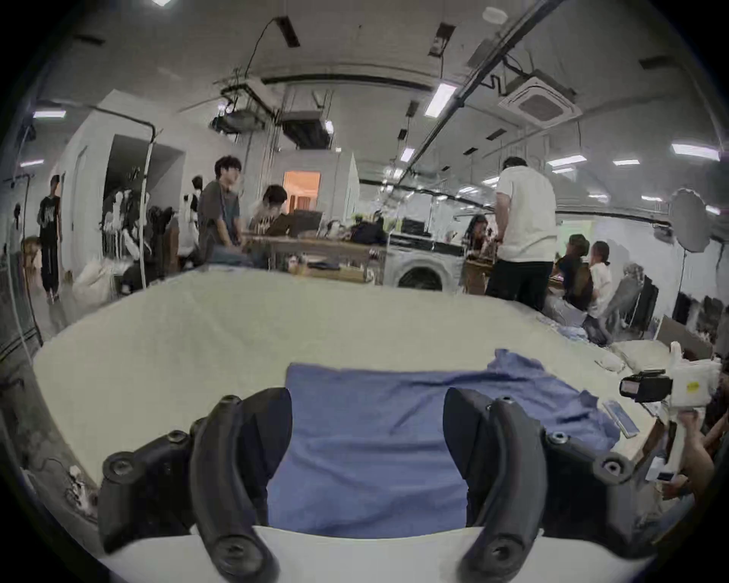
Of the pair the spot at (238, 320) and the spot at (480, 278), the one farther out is the spot at (480, 278).
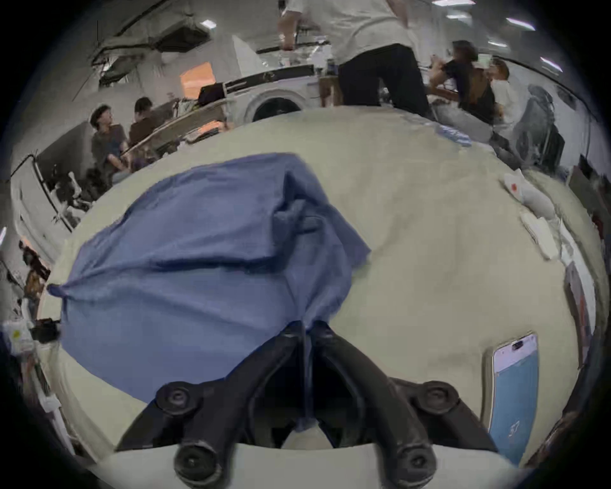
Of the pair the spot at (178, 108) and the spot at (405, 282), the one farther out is the spot at (178, 108).
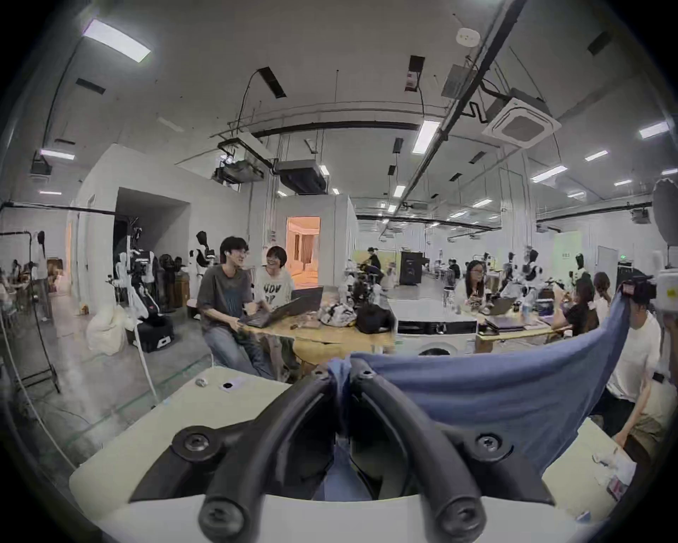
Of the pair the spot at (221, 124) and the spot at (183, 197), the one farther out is the spot at (221, 124).
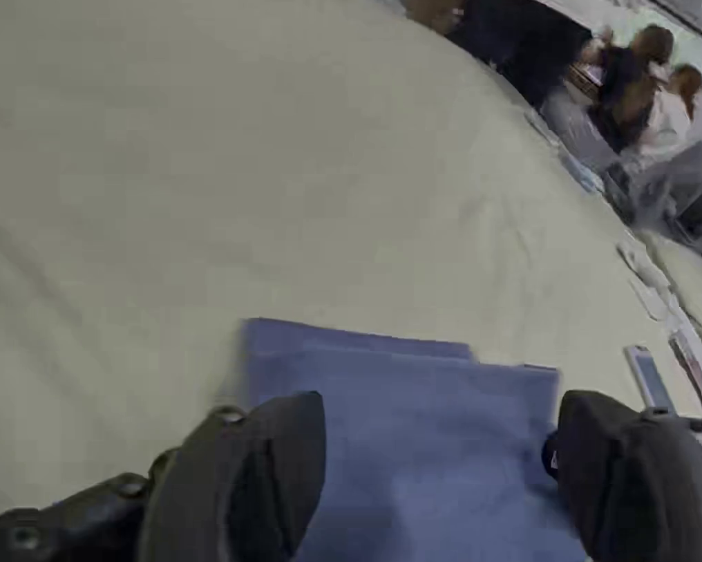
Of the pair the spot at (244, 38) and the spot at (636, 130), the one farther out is the spot at (636, 130).
